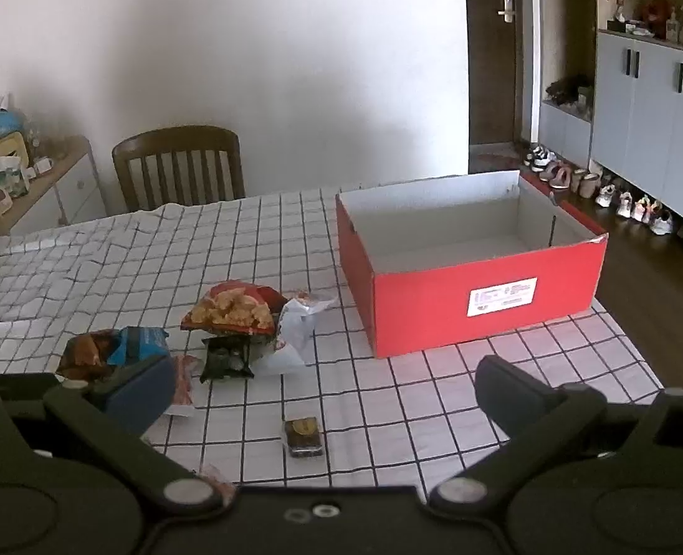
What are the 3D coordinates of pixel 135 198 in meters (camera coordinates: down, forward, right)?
(-0.264, 1.460, -0.702)

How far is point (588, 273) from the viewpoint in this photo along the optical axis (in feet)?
1.612

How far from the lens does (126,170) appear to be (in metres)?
1.393

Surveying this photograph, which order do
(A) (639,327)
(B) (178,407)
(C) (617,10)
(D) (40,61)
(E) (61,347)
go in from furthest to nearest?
(C) (617,10)
(A) (639,327)
(D) (40,61)
(E) (61,347)
(B) (178,407)

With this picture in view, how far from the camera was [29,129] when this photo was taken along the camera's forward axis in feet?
3.982

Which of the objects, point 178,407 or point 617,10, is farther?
point 617,10

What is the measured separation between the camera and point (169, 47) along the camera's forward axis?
4.108ft

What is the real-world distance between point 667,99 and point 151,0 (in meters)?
2.284

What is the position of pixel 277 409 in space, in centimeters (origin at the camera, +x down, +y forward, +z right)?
(13.3, 45.1, -6.4)

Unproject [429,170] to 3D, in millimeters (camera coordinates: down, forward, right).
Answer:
(-382, 1618, 316)

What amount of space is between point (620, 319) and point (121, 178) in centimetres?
194.0

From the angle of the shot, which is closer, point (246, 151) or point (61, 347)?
point (61, 347)

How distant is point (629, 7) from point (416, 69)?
6.043 ft

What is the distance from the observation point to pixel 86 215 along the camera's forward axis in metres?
1.300

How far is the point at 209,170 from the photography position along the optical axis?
142.8cm

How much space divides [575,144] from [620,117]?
52.0cm

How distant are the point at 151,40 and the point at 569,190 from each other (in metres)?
2.447

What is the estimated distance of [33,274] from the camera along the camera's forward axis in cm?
71.1

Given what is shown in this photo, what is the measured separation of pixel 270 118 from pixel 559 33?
2.489m

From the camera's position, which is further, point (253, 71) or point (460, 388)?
point (253, 71)

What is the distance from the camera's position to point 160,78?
1300 millimetres

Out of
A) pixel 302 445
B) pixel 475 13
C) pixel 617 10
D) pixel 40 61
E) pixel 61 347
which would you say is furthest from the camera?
pixel 475 13

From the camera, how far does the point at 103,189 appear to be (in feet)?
4.769
